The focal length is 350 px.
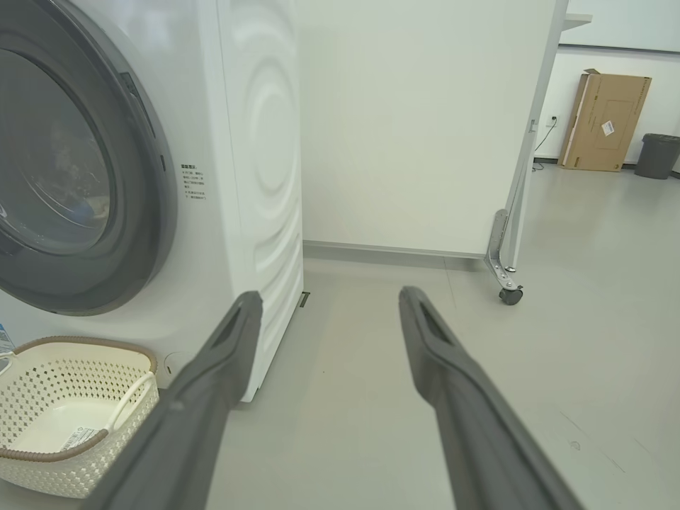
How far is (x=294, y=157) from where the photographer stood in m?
0.784

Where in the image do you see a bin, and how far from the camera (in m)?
(659, 156), 2.766 m

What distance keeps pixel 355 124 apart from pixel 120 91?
744mm

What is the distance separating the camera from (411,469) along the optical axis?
0.579 meters

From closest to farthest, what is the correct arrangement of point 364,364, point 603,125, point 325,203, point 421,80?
point 364,364, point 421,80, point 325,203, point 603,125

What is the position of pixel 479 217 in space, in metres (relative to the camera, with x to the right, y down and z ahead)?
(0.454, -0.122, 1.129)

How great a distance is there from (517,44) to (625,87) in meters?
2.627

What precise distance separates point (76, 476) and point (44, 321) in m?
0.330

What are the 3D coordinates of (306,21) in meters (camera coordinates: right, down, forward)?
(-0.089, -0.631, 0.926)

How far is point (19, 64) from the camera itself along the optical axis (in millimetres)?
441

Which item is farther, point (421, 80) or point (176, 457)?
point (421, 80)

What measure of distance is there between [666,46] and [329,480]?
408.3 cm

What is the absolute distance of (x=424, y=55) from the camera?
948 mm

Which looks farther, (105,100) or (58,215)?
(58,215)

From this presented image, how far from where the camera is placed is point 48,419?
2.096 ft

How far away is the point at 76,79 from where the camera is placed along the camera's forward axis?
1.354 ft

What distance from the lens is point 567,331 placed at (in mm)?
924

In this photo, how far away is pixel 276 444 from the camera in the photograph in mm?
615

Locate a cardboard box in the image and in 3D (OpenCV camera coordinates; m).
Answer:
[605, 121], at (2.166, -1.089, 2.801)
